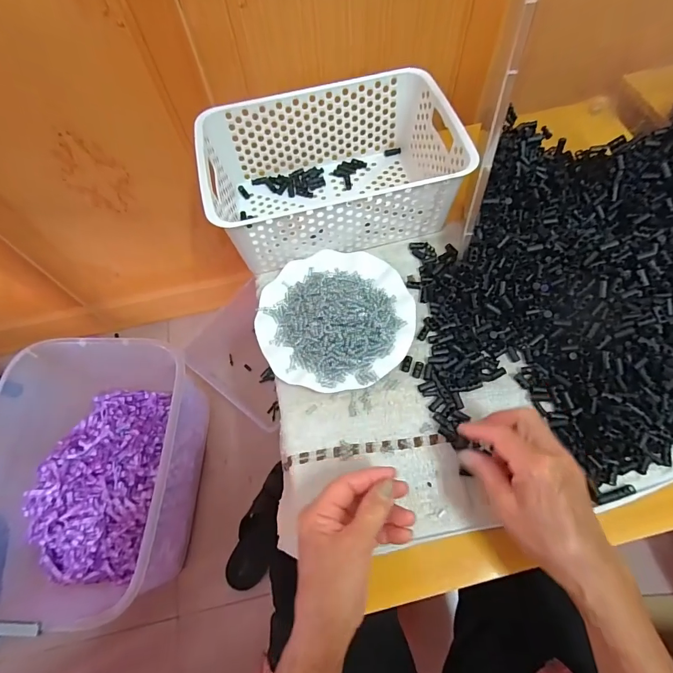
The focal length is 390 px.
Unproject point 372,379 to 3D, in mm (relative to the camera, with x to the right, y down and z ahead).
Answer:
(39, 47, 424)

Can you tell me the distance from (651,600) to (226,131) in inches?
44.05

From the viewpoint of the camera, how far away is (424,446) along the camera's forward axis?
41.1 cm

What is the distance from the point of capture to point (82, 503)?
2.519 feet

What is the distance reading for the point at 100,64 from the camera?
1.709ft

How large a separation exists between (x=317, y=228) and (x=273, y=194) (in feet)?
0.540

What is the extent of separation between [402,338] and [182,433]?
1.950 ft

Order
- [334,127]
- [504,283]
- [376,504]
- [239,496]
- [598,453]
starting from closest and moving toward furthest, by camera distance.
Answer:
[376,504]
[598,453]
[504,283]
[334,127]
[239,496]

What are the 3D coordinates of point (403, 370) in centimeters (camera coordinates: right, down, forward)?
(7.7, 3.8, 44.7)

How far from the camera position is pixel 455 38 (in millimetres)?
575

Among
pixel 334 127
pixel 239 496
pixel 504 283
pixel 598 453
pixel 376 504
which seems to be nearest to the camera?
pixel 376 504

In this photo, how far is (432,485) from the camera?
0.393 m

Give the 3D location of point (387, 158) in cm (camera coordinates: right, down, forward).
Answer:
(7.8, -27.3, 59.6)

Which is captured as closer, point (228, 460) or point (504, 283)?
point (504, 283)

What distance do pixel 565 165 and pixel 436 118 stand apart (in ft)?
0.569

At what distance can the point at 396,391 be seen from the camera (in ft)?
1.440

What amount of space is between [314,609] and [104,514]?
66.8 cm

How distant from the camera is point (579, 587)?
271 mm

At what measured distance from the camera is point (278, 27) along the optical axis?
1.693ft

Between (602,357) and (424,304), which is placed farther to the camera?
(424,304)

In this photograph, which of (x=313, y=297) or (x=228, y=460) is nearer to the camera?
(x=313, y=297)

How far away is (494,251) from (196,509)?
2.562ft

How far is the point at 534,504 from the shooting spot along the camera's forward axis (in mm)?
290
